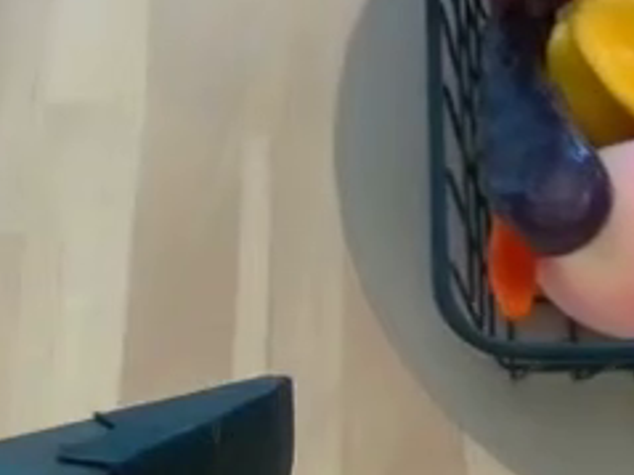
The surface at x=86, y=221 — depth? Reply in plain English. 40 cm or so.
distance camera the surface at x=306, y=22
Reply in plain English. The depth is 43 cm.
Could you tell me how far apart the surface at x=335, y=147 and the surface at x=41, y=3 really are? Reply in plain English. approx 17 cm
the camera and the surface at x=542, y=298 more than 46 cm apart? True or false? False
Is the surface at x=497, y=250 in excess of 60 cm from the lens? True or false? False
